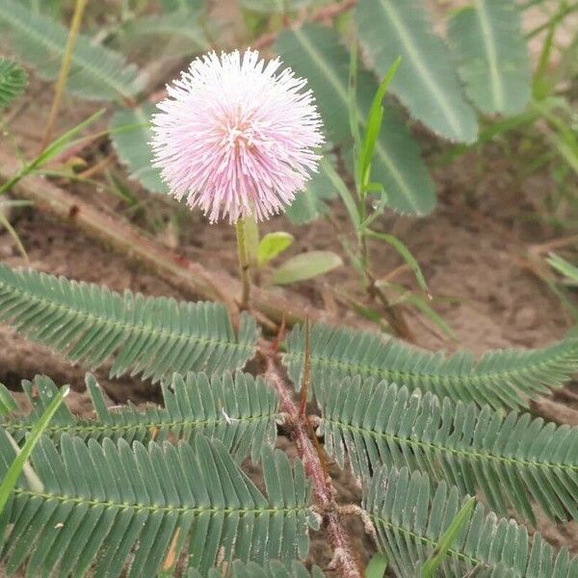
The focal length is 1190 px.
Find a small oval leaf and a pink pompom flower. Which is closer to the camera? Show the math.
Small oval leaf: pixel (305, 267), depth ≈ 15.9 cm
Pink pompom flower: pixel (236, 135), depth ≈ 11.9 cm
Comparison: 11.9 < 15.9
Closer: pink pompom flower
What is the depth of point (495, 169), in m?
0.20
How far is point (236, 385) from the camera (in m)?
0.12
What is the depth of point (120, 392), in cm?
14.2
